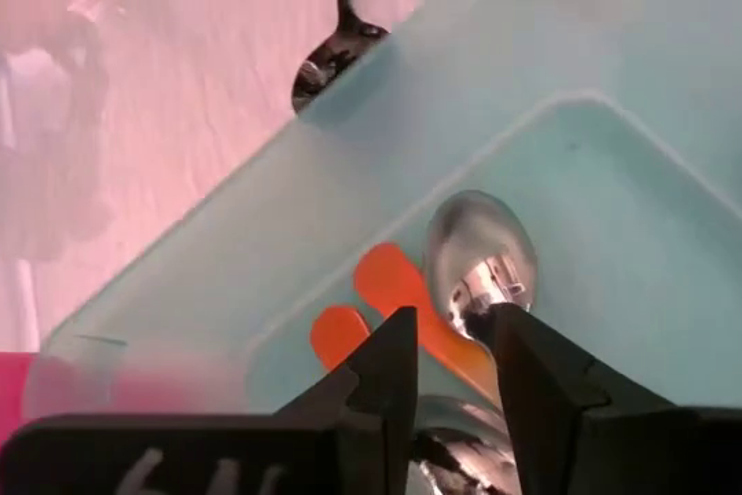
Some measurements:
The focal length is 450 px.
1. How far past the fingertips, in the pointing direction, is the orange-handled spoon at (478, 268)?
0.6in
